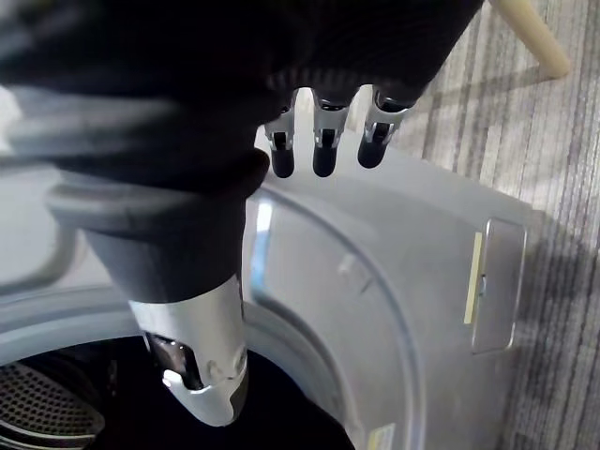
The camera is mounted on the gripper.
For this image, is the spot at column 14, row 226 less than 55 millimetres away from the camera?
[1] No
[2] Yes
1
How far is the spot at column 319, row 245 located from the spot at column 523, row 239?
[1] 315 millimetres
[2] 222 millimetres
1
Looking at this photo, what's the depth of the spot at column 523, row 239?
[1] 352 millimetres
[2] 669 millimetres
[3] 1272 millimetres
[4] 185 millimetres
1
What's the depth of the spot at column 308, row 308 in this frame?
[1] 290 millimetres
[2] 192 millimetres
2
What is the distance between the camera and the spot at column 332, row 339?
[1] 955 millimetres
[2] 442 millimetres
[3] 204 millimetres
3
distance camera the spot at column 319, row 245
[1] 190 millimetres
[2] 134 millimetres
1
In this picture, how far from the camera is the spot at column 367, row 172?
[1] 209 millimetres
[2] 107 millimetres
1
